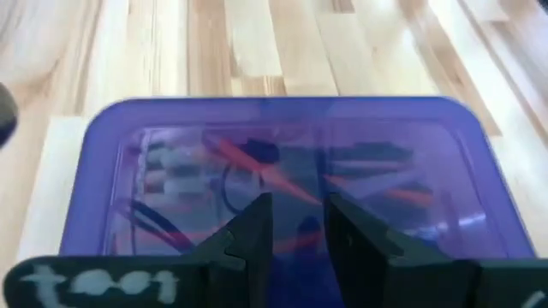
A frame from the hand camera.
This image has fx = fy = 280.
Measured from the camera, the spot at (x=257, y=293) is 7 cm away.
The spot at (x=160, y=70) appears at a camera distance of 23 cm.
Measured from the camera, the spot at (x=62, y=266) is 4 cm away.
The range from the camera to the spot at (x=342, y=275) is 9 cm.
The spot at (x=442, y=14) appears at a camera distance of 30 cm.
